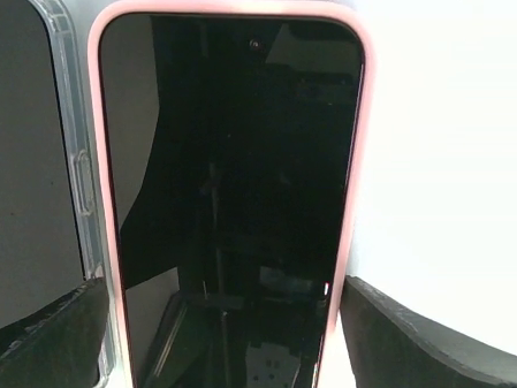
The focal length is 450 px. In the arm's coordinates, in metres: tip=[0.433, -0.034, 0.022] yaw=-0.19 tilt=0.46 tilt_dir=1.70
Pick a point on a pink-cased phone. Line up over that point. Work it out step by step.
Pink-cased phone: at (226, 214)
Spot straight below the gripper: (223, 282)
Offset right in the picture ≈ 0.002 m
Offset up in the picture ≈ 0.028 m
Picture right, in the arm's axes = (cos(yaw), sin(yaw)) = (cos(-0.19), sin(-0.19)) = (0.982, -0.189)
Picture up, in the arm's axes = (-sin(yaw), cos(yaw)) = (0.189, 0.982)
Move = offset right × picture right + offset up × picture up = 0.002 × (0.982, -0.189) + 0.028 × (0.189, 0.982) = (0.007, 0.027) m
New position = tip + move = (0.433, -0.034) + (0.007, 0.027) = (0.440, -0.007) m
Distance to move = √(0.007² + 0.027²) = 0.028 m
Lined up before moving (within 0.02 m)? 0.028 ≥ 0.02, so no
